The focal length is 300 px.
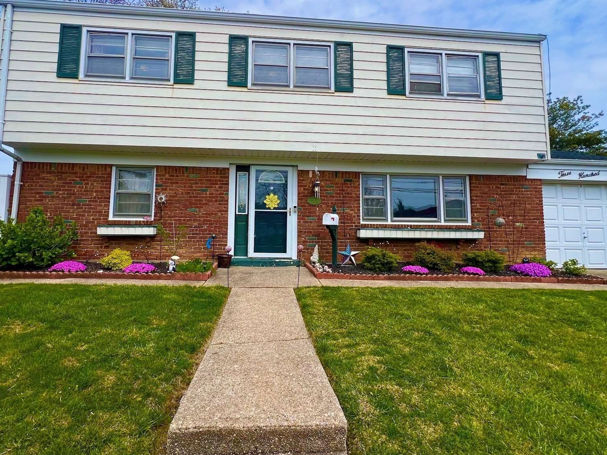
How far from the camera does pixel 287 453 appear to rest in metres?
1.88

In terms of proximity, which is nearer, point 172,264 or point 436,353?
point 436,353

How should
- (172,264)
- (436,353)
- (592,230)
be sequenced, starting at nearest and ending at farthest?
(436,353) → (172,264) → (592,230)

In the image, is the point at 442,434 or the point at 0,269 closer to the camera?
the point at 442,434

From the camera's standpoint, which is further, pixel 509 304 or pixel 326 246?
pixel 326 246

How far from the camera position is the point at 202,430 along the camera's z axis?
1822 millimetres

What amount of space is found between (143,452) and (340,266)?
5.28m

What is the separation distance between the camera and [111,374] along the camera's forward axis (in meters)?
2.41

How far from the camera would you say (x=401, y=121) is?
6.95 meters

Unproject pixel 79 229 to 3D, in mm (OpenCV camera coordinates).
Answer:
(-4901, 36, 6351)

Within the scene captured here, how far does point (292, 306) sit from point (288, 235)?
320 cm

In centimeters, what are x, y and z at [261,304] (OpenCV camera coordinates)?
(-59, 104, 418)

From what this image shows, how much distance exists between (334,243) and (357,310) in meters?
2.89

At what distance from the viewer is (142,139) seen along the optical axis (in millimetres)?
6123

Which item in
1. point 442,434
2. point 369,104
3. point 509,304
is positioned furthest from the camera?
point 369,104

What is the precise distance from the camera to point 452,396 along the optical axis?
2.41 meters

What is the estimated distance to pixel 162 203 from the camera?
21.8 feet

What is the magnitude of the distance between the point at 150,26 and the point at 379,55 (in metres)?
5.19

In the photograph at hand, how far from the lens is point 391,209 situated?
24.9ft

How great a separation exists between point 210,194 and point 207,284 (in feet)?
8.24

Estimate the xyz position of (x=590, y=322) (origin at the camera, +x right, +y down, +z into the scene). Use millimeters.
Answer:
(3544, 1166, 4097)

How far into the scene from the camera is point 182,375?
251 cm

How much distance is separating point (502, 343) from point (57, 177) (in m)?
8.36
